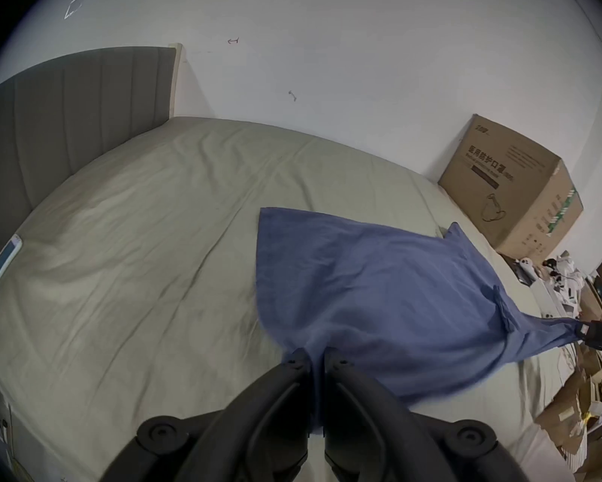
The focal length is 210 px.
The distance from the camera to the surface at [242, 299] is 0.243 metres.
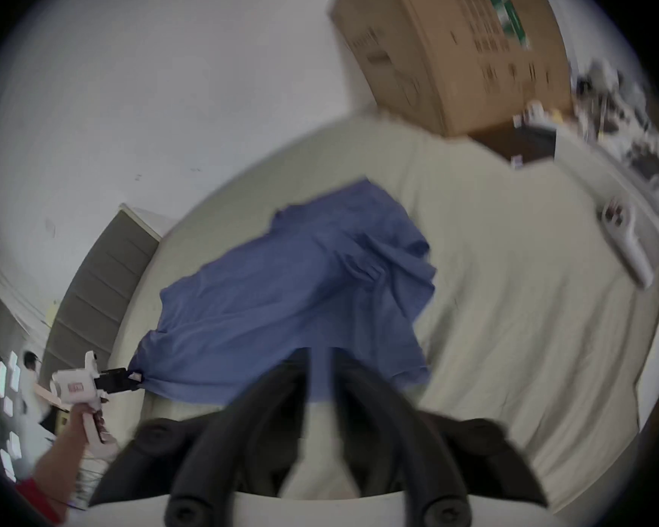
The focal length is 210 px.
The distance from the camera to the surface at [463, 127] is 0.348 metres.
